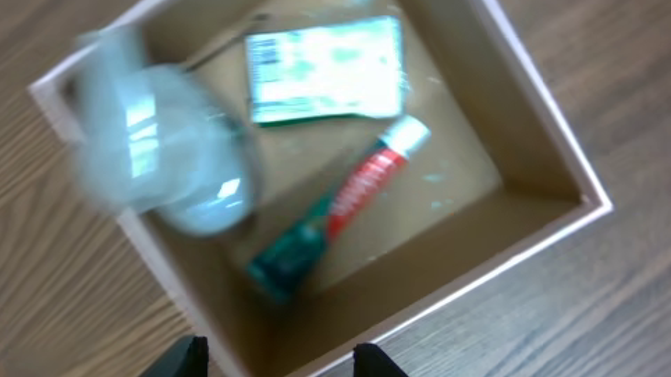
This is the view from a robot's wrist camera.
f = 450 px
### I need the container located at (496,191) at the toothpaste tube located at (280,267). Do I move it left or right in the picture?
Left.

### Is 12 centimeters of forward travel too little to carry the fingertips to the point where they line up with the container located at (496,191)?
Yes.

### Which way, up or down in the image, would the toothpaste tube have to slide to end up at the container located at (496,191)?
Up.

